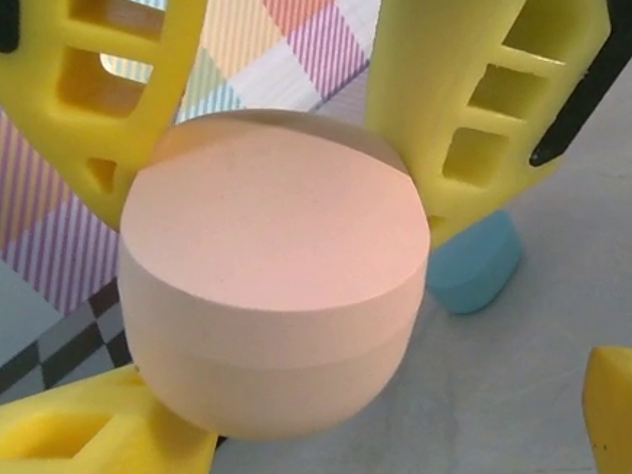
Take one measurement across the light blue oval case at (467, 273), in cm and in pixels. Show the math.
Real size ≈ 5.5 cm
Endpoints: (435, 297), (519, 236)
Size in pixels = √((519 - 435)² + (297 - 236)²) = 104 px
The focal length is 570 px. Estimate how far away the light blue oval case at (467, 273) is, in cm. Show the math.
Distance from the camera = focal length · real size / size in pixels = 570 · 5.5 / 104 = 30.1 cm
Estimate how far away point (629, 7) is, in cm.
7.8
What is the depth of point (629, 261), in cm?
27.0
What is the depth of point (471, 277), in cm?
27.6
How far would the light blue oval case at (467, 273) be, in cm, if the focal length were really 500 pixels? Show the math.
Distance from the camera = focal length · real size / size in pixels = 500 · 5.5 / 104 = 26.4 cm
